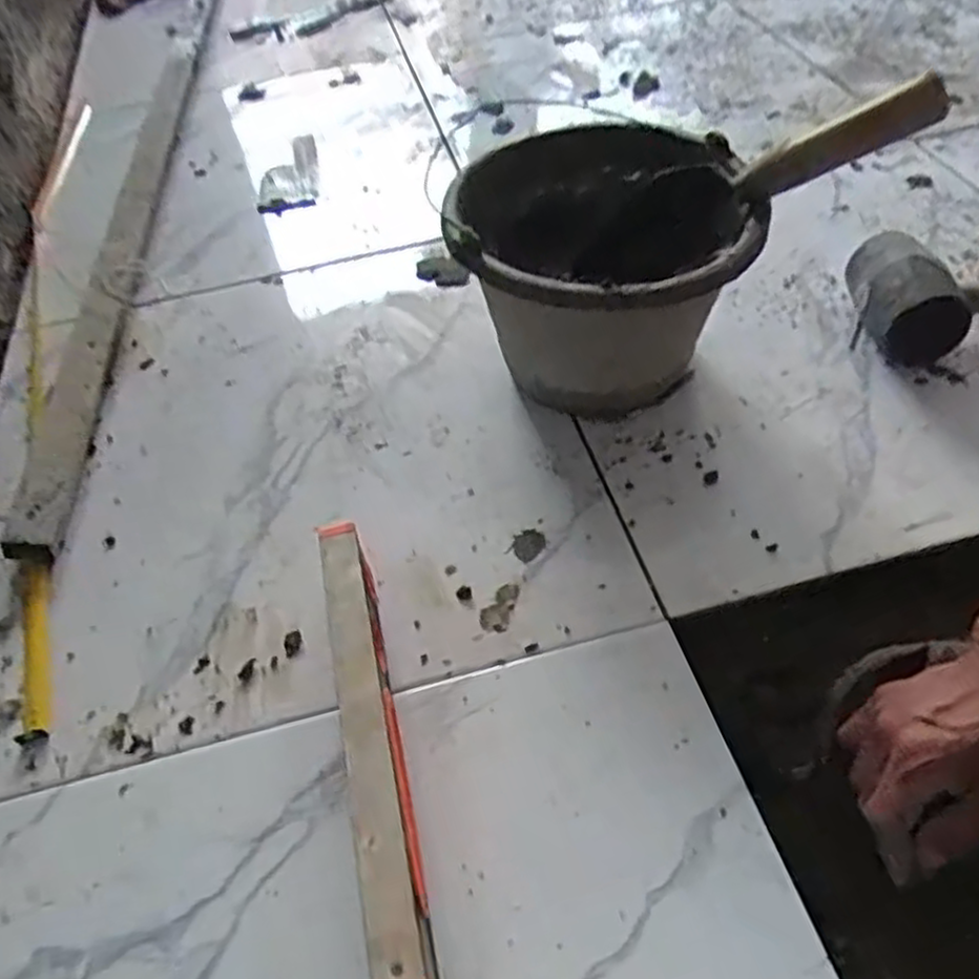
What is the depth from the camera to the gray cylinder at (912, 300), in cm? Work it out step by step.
Edges: (853, 253), (952, 352)
Real span across the view ≈ 11.7 cm
Span in the image = √((952 − 853)² + (352 − 253)²) = 140 px
Focal length ≈ 770 px
Depth = focal length × real span ÷ span in the image = 770 × 11.7 ÷ 140 = 64.3 cm
